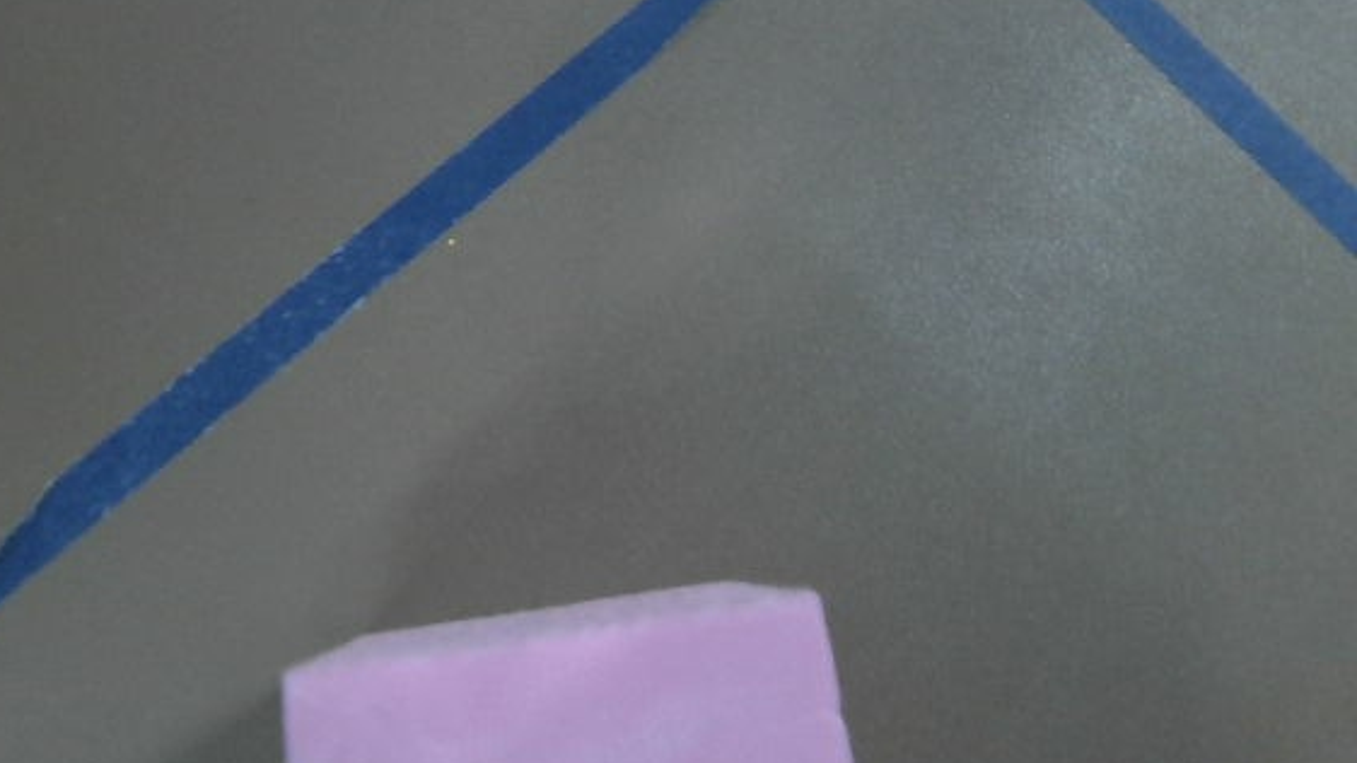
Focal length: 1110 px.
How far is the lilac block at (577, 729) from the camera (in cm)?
12.2
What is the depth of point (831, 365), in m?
0.194
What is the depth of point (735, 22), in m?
0.208
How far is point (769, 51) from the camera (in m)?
0.207
